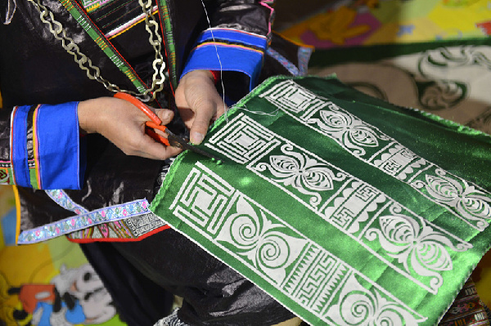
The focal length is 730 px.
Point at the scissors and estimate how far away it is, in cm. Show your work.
Position in the image: (160, 127)
Opposite edges: (116, 93), (218, 160)
Span in the image = √((218 - 116)² + (160 - 93)²) = 122 px
Physical span ≈ 16.7 cm
Depth = focal length × physical span / span in the image = 730 × 16.7 / 122 = 99.9 cm
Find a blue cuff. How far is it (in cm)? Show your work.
Position in the image: (48, 147)
Opposite edges: (42, 104), (54, 188)
Span in the image = √((54 - 42)² + (188 - 104)²) = 85 px
Physical span ≈ 11.8 cm
Depth = focal length × physical span / span in the image = 730 × 11.8 / 85 = 101.3 cm
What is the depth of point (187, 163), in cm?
97.1
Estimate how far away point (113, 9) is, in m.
1.01
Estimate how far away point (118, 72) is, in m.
1.05
